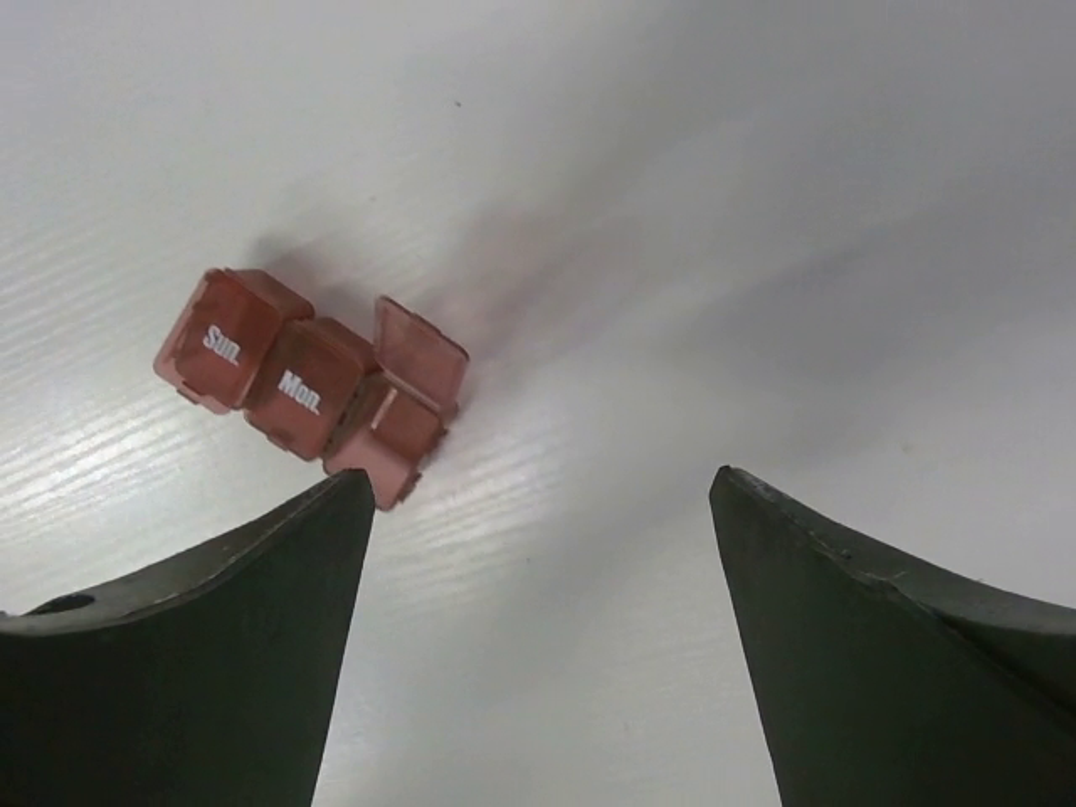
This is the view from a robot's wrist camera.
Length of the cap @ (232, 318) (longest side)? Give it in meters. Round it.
0.04 m
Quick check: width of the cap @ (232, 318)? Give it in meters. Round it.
0.03 m
